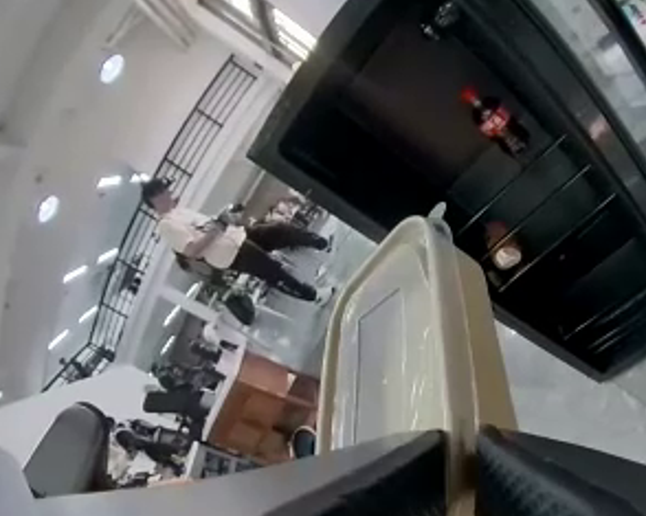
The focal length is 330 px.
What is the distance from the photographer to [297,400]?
100.22 inches

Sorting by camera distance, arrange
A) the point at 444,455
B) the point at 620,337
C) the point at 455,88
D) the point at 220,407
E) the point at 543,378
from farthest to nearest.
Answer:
1. the point at 220,407
2. the point at 543,378
3. the point at 620,337
4. the point at 455,88
5. the point at 444,455

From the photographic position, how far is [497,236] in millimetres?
646

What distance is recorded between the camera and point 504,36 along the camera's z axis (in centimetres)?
34.0

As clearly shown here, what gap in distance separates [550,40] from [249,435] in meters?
2.911

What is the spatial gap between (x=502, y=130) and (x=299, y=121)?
367mm

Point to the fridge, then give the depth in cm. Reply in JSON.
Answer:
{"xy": [475, 172], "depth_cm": 60.8}

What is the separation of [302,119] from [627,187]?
1.800 feet

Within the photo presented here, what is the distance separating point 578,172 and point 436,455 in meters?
0.663

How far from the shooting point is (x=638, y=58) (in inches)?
17.49

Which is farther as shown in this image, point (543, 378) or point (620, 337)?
point (543, 378)

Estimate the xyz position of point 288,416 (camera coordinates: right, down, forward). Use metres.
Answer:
(-0.316, 1.206, 2.558)

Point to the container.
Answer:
[405, 326]

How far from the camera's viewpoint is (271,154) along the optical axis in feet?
1.803

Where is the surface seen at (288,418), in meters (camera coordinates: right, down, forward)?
(-0.318, 1.224, 2.556)

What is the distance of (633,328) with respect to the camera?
66.0cm

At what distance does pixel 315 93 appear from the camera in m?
0.487

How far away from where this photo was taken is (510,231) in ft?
2.055

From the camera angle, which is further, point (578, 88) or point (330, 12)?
point (330, 12)
